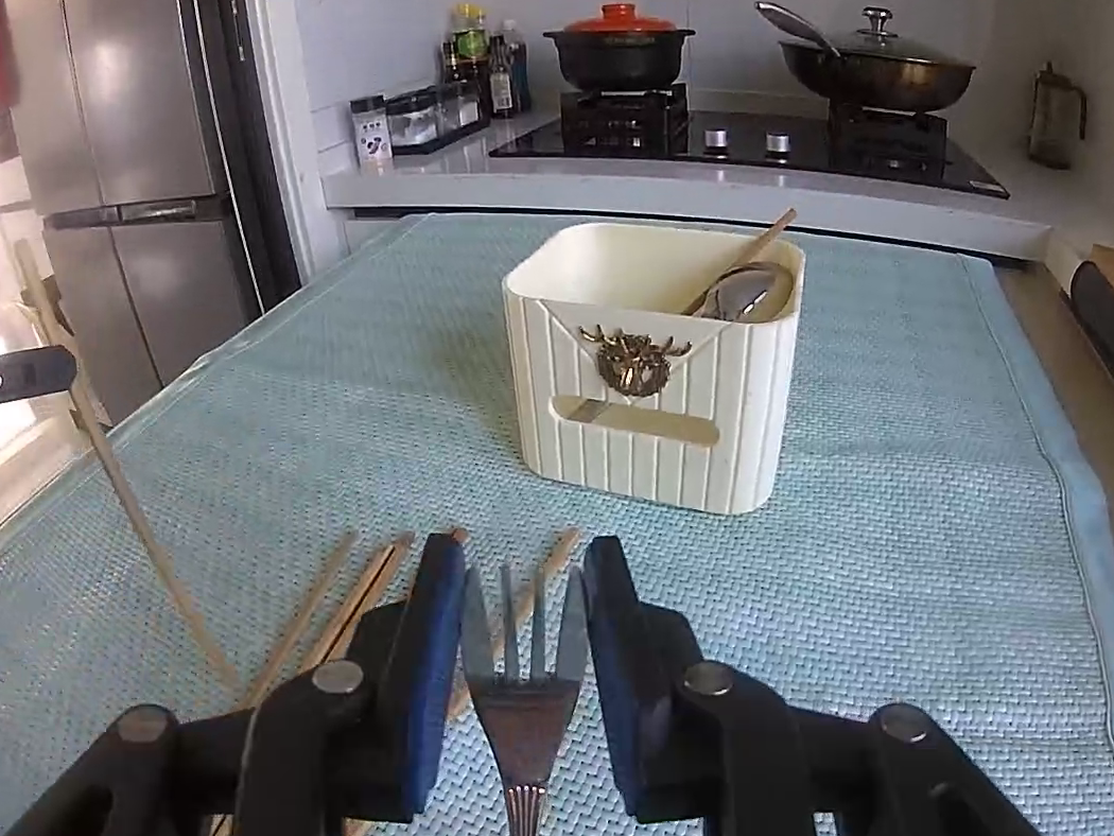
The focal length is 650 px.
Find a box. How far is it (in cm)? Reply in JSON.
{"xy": [639, 399], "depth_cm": 34.3}
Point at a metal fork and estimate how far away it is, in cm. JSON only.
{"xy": [521, 715], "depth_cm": 10.6}
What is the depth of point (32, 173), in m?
1.251
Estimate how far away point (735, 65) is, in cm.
114.8
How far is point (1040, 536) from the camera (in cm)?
30.0
